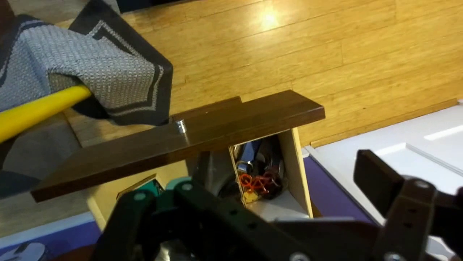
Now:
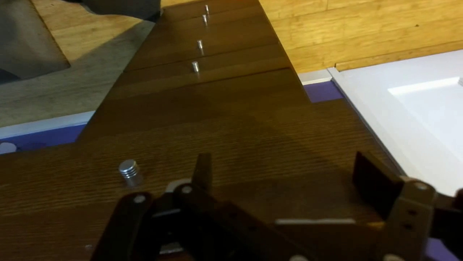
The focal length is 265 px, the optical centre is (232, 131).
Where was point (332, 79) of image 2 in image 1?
[310, 154]
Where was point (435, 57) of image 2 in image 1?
[385, 129]
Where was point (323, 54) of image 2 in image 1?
[299, 136]
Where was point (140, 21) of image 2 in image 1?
[153, 127]
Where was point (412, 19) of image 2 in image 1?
[359, 104]
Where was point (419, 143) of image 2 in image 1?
hidden
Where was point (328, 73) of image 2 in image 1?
[306, 150]
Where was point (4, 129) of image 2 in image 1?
[22, 234]
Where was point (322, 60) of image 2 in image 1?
[299, 141]
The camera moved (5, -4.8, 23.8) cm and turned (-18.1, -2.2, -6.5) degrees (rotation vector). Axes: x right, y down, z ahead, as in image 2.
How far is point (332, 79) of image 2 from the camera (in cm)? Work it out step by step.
Match in image 1: (310, 154)
Lens distortion: small
With the camera's turn undone = (310, 154) rotated by (18.1, 2.2, 6.5) degrees = (324, 79)
Disparity in x = 324 − 332 = -8 px, too small to triangulate
Depth ≈ 118.4 cm
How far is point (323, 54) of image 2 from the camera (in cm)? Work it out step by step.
Match in image 1: (299, 136)
Lens distortion: small
With the camera's turn undone = (299, 136) rotated by (18.1, 2.2, 6.5) degrees = (317, 58)
Disparity in x = 317 − 323 = -6 px, too small to triangulate
Depth ≈ 120.4 cm
